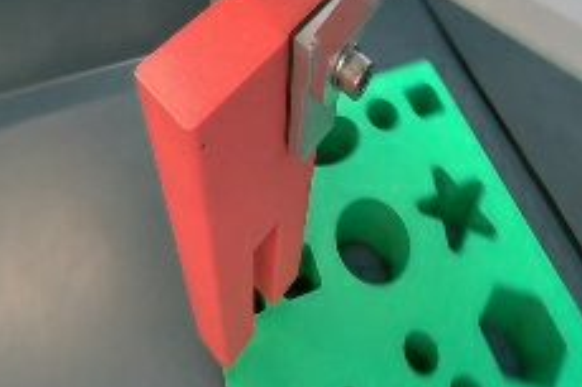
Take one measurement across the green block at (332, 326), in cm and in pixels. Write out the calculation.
Actual size ~ 22.5 cm
Edges: (226, 380), (527, 230)
Apparent size = sqrt((527 - 226)**2 + (380 - 230)**2) = 336 px
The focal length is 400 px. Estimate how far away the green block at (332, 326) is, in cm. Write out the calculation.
Distance from the camera = focal length * actual size / apparent size = 400 * 22.5 / 336 = 26.8 cm
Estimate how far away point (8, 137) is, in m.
0.39
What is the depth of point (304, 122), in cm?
13.1
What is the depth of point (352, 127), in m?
0.33
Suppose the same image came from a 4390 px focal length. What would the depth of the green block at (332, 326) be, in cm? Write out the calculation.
Distance from the camera = focal length * actual size / apparent size = 4390 * 22.5 / 336 = 294.0 cm
